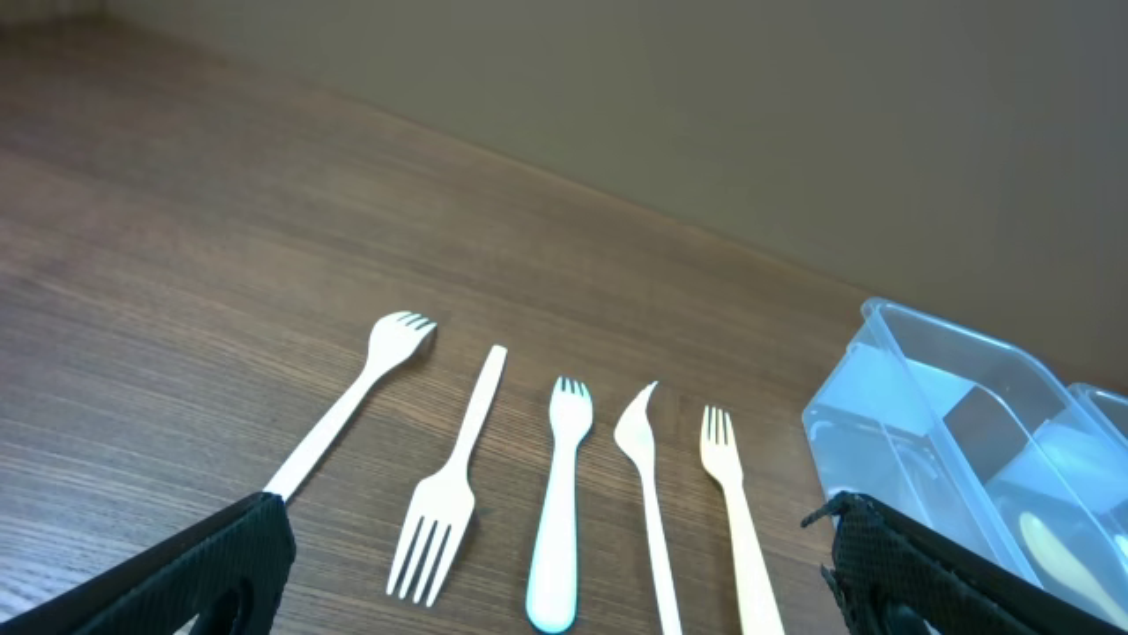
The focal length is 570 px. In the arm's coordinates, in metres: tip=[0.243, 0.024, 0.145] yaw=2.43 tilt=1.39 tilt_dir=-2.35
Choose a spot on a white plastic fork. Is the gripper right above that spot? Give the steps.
White plastic fork: pixel (718, 441)
Where the gripper would land: below the image
Gap right in the image ≈ 0.152 m
Gap up in the image ≈ 0.184 m
Image right, in the arm's axes = (cos(yaw), sin(yaw)) = (cos(2.43), sin(2.43)) = (-0.757, 0.653)
Image up, in the arm's axes = (-sin(yaw), cos(yaw)) = (-0.653, -0.757)
Move = gap right · image right + gap up · image up = 0.152 · (-0.757, 0.653) + 0.184 · (-0.653, -0.757) = (-0.235, -0.040) m
New position = tip + move = (0.243, 0.024) + (-0.235, -0.040) = (0.008, -0.016) m
Length of the move = √((-0.235)² + (-0.040)²) = 0.238 m
Lined up (within 0.02 m)? 0.238 ≥ 0.02, so no
